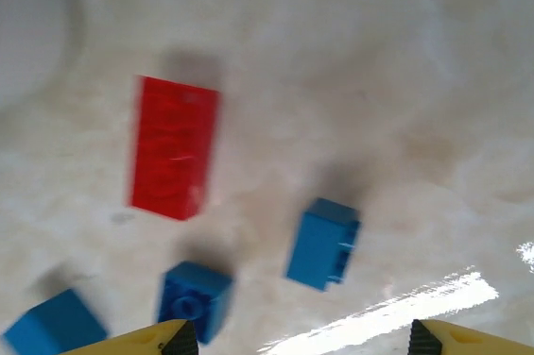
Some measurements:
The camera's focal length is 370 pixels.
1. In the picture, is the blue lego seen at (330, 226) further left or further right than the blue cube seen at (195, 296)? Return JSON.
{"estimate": "right"}
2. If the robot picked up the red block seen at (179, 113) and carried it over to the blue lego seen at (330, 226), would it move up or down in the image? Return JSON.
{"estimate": "down"}
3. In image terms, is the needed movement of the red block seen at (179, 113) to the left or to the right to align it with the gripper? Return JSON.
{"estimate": "right"}
